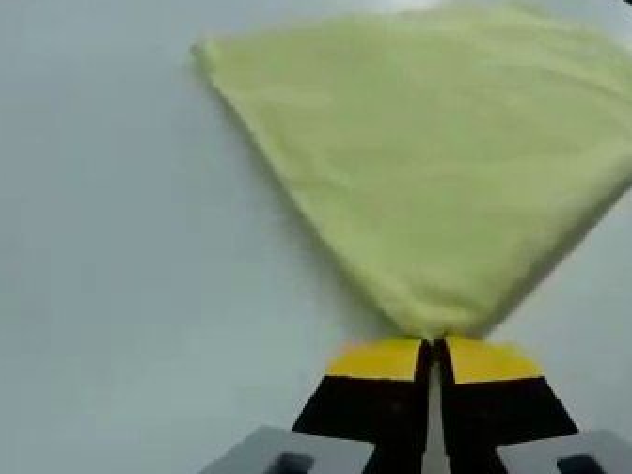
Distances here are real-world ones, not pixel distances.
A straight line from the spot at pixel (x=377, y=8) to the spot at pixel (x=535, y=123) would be 18 cm long.
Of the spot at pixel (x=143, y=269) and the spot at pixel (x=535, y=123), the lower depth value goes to the spot at pixel (x=143, y=269).
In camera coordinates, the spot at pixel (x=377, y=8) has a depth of 30 cm.
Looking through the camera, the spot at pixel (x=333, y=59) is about 23 cm away.
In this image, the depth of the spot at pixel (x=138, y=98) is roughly 21 cm.
